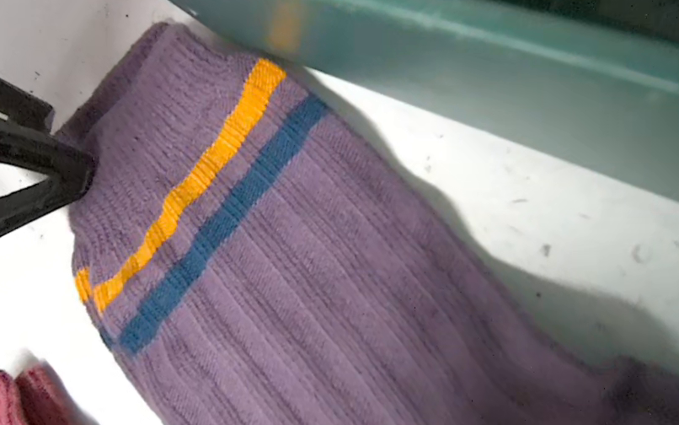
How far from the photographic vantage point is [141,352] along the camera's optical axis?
6.95 inches

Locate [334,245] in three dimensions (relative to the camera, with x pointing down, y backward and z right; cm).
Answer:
(0.8, -15.7, -0.2)

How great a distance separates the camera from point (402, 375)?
144 millimetres

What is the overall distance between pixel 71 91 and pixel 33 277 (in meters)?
0.069

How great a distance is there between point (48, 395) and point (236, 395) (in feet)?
0.252

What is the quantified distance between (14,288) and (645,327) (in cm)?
20.8

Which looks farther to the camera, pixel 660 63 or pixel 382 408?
pixel 382 408

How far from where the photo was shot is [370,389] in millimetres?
147

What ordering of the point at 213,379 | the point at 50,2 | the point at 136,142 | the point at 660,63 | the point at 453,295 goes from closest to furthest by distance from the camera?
the point at 660,63, the point at 453,295, the point at 213,379, the point at 136,142, the point at 50,2

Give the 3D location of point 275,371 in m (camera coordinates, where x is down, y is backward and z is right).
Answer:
(0.042, -0.159, -0.019)

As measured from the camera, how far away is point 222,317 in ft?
0.549

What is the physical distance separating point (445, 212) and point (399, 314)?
0.027 m

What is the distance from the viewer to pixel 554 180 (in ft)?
0.465

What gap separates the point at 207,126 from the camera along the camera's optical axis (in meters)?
0.180

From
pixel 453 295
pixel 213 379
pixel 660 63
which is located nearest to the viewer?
pixel 660 63

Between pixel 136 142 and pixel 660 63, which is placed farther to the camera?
pixel 136 142

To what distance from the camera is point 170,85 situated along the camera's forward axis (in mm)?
189

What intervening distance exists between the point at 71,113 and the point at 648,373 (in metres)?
0.202

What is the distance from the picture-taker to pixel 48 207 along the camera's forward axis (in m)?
0.181

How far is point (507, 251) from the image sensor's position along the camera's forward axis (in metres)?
0.142

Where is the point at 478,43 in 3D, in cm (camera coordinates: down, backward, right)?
(-2.0, -7.2, 1.7)

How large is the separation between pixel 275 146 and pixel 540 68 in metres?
0.106
